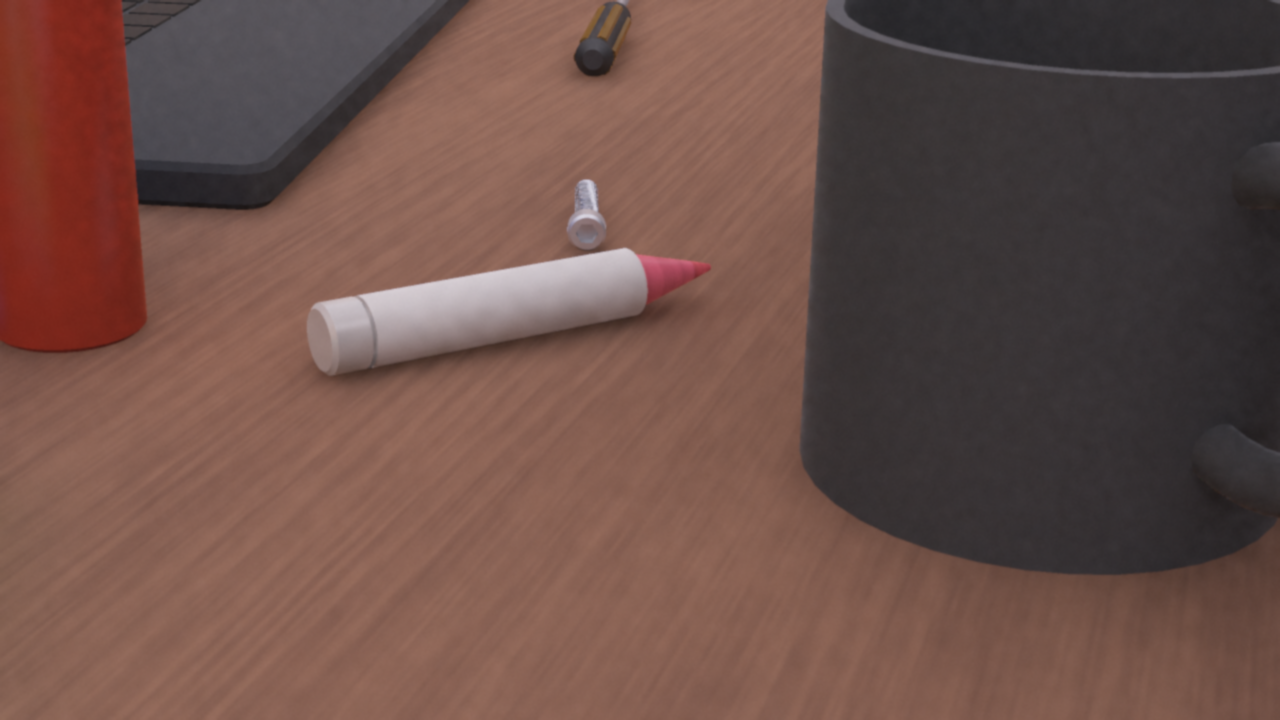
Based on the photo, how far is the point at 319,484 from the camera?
0.331 m

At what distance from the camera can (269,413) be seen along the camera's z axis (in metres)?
0.359

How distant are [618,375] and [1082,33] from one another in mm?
113

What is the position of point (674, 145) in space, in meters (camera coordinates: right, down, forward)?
(0.010, -0.062, 0.545)

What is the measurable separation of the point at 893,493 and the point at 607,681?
0.068 m

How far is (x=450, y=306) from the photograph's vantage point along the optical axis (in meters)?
0.382

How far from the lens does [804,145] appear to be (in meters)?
0.548

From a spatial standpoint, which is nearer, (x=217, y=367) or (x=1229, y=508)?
(x=1229, y=508)

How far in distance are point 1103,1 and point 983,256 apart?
0.088 m

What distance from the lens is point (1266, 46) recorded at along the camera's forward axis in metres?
0.335

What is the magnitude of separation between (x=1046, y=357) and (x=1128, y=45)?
0.090 metres

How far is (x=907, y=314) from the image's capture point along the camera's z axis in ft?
0.993

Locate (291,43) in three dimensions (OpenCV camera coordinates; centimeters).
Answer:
(-11.2, -10.2, 60.4)

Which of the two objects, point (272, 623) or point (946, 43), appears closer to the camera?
point (272, 623)

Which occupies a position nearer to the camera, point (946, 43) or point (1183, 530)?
point (1183, 530)

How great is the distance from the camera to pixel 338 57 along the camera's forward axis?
0.587 m

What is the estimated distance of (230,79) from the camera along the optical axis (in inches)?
21.94
